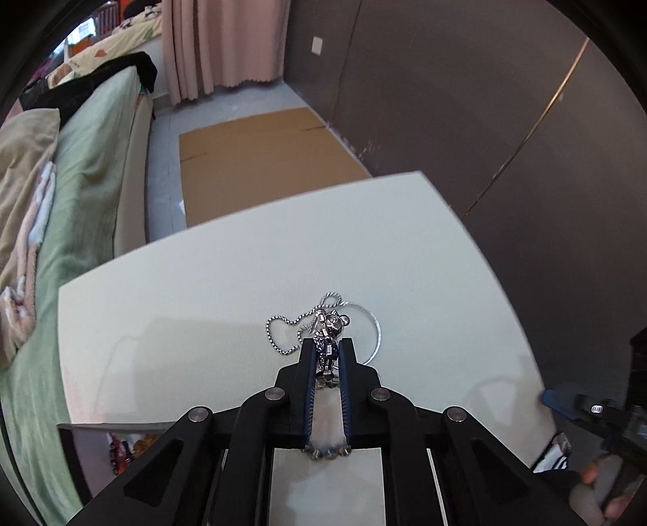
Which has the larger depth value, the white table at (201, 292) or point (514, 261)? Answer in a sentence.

Ranking the white table at (201, 292) and point (514, 261) by depth, the farther comes out as point (514, 261).

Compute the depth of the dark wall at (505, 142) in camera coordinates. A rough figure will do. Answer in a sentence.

The camera's distance to the dark wall at (505, 142) comes out to 38 cm.

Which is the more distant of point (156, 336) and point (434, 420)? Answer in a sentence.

In this photo, of point (156, 336) and point (434, 420), the more distant one is point (156, 336).

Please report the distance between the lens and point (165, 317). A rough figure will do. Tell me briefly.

Point (165, 317) is at a depth of 17 cm.

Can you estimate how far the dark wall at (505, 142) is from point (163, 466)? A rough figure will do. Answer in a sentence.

The segment joining point (163, 466) and the dark wall at (505, 142) has a length of 67 cm.

